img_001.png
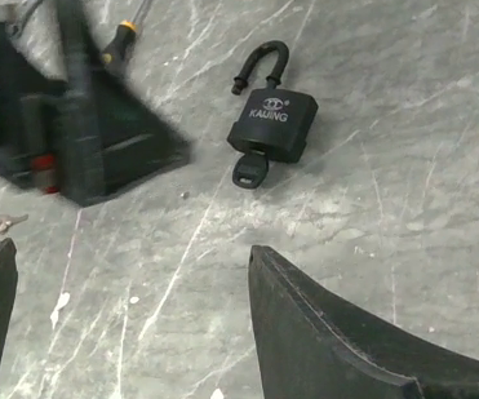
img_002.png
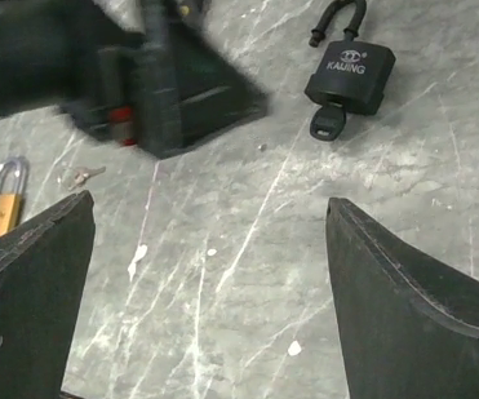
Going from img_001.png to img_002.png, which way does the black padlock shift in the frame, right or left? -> right
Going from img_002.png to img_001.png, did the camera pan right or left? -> right
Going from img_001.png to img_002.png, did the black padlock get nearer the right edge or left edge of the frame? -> right edge
